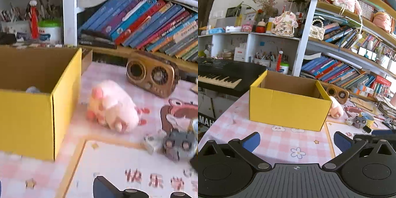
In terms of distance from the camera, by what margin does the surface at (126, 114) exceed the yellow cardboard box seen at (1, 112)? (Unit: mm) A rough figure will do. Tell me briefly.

That's about 98 millimetres.

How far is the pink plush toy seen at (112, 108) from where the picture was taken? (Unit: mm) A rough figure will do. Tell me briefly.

Its depth is about 392 millimetres.

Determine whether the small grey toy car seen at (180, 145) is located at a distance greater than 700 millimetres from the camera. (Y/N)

N

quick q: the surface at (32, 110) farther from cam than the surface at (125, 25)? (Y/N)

N

